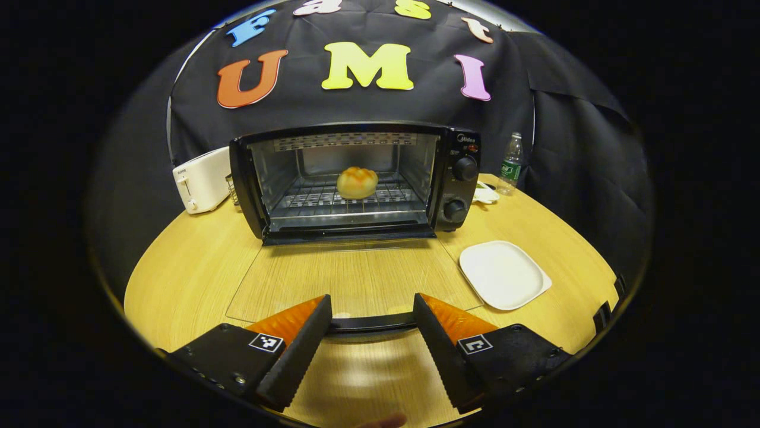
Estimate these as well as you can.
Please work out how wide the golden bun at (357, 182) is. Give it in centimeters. 6.5 cm
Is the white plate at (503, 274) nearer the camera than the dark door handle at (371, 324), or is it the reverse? the dark door handle
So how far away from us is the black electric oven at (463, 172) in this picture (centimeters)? 21.6 cm
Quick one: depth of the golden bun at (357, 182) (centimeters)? 28.7 cm
